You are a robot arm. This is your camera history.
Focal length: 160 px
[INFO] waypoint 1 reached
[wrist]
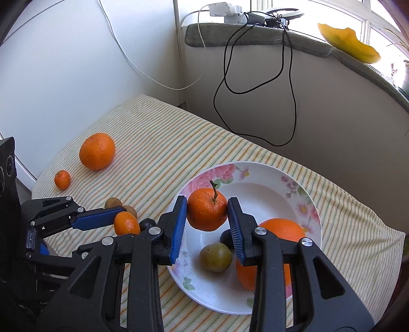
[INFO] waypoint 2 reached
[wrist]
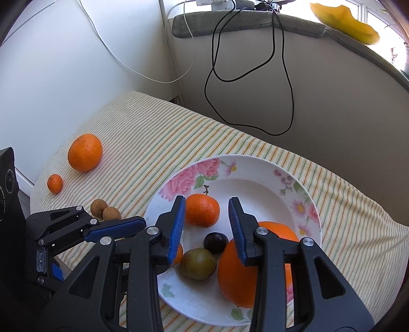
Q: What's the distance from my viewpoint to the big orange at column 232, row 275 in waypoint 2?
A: approx. 3.4 inches
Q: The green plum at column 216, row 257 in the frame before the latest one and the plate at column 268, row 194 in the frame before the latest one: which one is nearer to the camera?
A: the green plum
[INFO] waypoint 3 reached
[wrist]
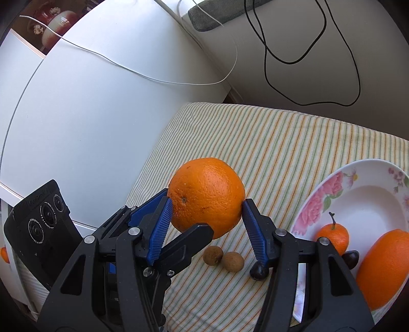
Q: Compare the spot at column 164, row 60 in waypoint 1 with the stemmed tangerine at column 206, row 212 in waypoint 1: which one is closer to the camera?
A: the stemmed tangerine at column 206, row 212 in waypoint 1
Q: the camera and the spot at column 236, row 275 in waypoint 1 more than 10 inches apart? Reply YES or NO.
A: NO
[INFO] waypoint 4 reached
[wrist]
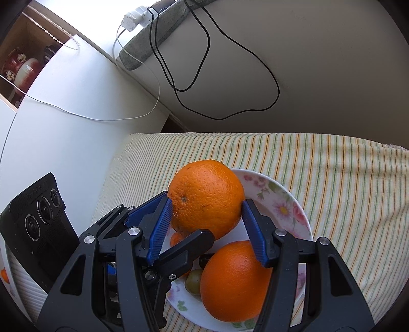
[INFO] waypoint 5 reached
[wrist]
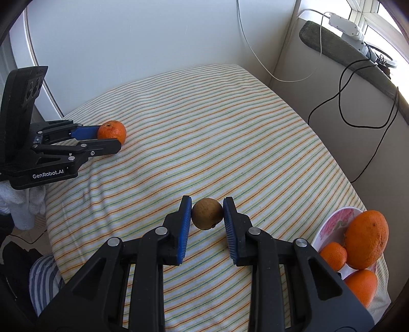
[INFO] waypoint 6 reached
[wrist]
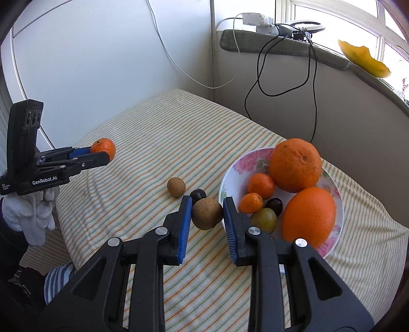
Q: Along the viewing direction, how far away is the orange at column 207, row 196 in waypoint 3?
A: approx. 4.1 inches
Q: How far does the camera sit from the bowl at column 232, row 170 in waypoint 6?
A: approx. 8.0 inches
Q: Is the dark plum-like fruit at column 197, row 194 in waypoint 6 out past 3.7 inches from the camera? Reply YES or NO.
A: YES
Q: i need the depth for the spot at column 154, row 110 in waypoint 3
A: approx. 14.6 inches
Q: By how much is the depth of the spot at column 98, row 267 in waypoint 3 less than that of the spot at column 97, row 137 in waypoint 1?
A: 7.1 inches
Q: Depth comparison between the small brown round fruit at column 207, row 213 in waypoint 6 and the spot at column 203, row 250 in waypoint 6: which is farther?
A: the spot at column 203, row 250 in waypoint 6
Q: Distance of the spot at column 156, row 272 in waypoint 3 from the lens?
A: approx. 2.6 inches
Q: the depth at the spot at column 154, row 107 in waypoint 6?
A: approx. 15.5 inches
